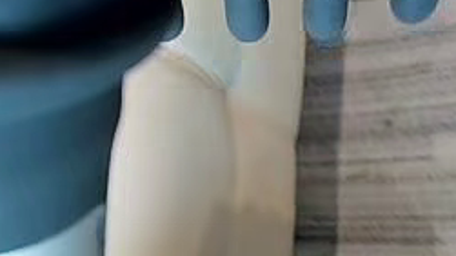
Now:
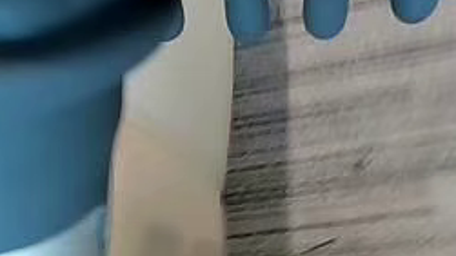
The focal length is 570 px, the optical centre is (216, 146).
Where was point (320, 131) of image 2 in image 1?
[364, 94]
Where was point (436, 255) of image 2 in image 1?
[432, 186]
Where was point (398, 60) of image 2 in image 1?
[424, 40]
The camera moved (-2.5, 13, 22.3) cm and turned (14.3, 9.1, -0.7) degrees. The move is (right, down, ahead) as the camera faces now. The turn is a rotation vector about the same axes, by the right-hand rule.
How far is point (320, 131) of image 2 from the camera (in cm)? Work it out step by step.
In image 1: (364, 94)
Lens distortion: small
Without the rotation = (364, 94) rotated by (-14.3, -9.1, 0.7) degrees = (271, 238)
Shift in y = 238 - 131 = 107 px
Pixels from centre = 238 - 146 = 92 px
Depth = (focal length × move down - pixels from centre × move ahead) / shift = (570 × 13 - 92 × 22.3) / 107 = (7410 - 2051.6) / 107 = 5358.4 / 107 = 50.1 cm
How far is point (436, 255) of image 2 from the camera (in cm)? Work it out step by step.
In image 1: (432, 186)
Lens distortion: small
Without the rotation = (432, 186) rotated by (-14.3, -9.1, 0.7) degrees = (340, 332)
Shift in x = 340 - 436 = -96 px
Pixels from centre = 340 - 216 = 124 px
Depth = (focal length × move right - pixels from centre × move ahead) / shift = (570 × (-2.5) - 124 × 22.3) / (-96) = (-1425 - 2765.2) / (-96) = -4190.2 / (-96) = 43.6 cm
